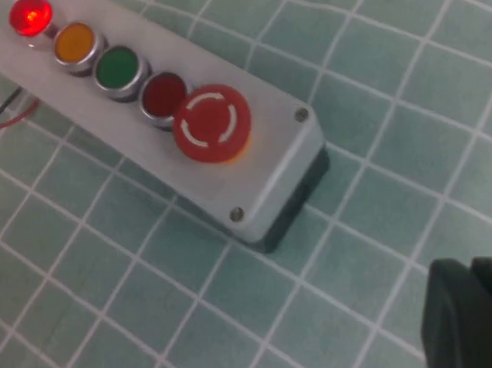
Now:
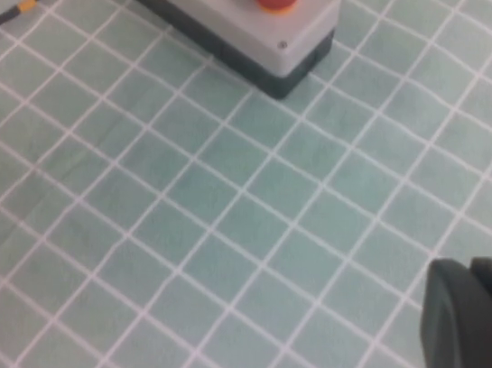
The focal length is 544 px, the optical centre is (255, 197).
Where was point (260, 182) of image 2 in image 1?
out of view
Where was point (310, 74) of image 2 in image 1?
[307, 206]
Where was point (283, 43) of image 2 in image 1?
[239, 211]
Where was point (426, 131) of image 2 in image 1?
hidden
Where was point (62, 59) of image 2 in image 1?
[0, 226]
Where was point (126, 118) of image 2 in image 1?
[77, 301]
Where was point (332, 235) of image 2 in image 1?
out of view
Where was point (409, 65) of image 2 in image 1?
[449, 174]
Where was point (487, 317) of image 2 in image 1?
on the gripper
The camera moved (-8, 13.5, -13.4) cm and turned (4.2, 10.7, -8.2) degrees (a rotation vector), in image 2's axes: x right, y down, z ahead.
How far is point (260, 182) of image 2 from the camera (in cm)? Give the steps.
Same point in image 1: out of view, so can't triangulate
Estimated depth: about 42.5 cm
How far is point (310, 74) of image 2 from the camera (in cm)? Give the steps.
Same point in image 1: (307, 206)
Lens distortion: small
Without the rotation = (307, 206) rotated by (-4.2, -10.7, 8.2) degrees = (201, 246)
Parallax in y = 246 - 74 = 172 px
Pixels from centre = 246 - 197 = 49 px
Depth = (focal length * move down - pixels from centre * move ahead) / parallax = (544 * 13.5 - 49 * (-13.4)) / 172 = (7344 - (-656.6)) / 172 = 8000.6 / 172 = 46.5 cm
